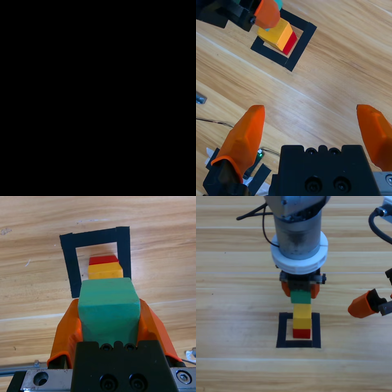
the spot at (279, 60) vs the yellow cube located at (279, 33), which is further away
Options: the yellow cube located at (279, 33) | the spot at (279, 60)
the spot at (279, 60)
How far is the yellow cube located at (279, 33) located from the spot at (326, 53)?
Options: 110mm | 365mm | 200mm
110mm
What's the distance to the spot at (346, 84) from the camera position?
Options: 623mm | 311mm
311mm
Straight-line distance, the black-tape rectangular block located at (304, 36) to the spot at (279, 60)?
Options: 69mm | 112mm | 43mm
69mm
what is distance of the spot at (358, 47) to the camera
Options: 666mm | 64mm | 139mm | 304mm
304mm
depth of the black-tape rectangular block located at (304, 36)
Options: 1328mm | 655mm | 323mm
323mm
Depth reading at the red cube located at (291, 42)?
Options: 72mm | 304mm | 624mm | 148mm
304mm
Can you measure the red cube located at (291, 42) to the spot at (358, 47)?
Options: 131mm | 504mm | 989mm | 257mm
131mm
